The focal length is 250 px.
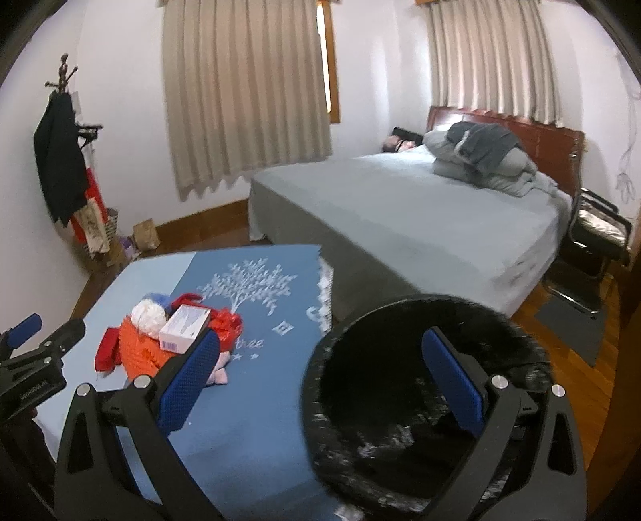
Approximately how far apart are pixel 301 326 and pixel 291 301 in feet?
0.212

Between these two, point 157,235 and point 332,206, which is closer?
point 332,206

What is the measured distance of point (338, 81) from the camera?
2.111 meters

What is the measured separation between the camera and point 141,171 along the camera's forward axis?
64.05 inches

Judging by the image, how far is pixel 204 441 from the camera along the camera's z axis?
20.7 cm

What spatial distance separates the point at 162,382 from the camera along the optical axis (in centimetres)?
6.7

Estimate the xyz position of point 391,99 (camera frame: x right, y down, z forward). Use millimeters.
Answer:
(872, -2054, 2490)

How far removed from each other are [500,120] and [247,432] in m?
2.671

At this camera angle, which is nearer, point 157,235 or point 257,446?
point 257,446

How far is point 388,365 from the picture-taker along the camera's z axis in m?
0.371

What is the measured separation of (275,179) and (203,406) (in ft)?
4.604

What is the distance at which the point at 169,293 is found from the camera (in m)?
0.464

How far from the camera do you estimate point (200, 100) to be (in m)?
1.560

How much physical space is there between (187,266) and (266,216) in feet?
3.614

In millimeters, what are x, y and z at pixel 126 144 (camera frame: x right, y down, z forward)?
(-1693, -1027, 1434)

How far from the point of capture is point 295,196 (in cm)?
117.2

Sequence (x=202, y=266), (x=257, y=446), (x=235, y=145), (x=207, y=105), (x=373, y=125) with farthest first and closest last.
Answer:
(x=373, y=125) > (x=235, y=145) > (x=207, y=105) > (x=202, y=266) > (x=257, y=446)
